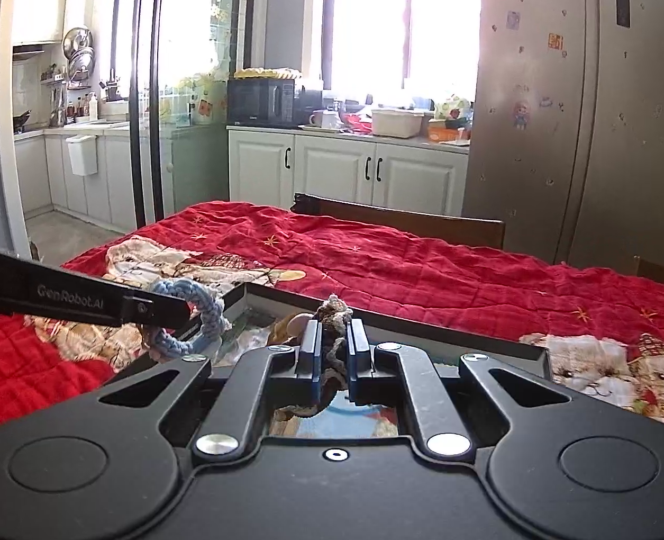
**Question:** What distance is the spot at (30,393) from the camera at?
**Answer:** About 27.4 centimeters from the camera.

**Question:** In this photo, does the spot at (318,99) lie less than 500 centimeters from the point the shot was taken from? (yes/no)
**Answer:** Yes.

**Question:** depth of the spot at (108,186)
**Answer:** Depth: 249.7 centimeters.

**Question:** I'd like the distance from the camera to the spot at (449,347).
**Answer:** Looks like 35.6 centimeters.

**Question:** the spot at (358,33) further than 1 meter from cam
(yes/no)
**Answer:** Yes.

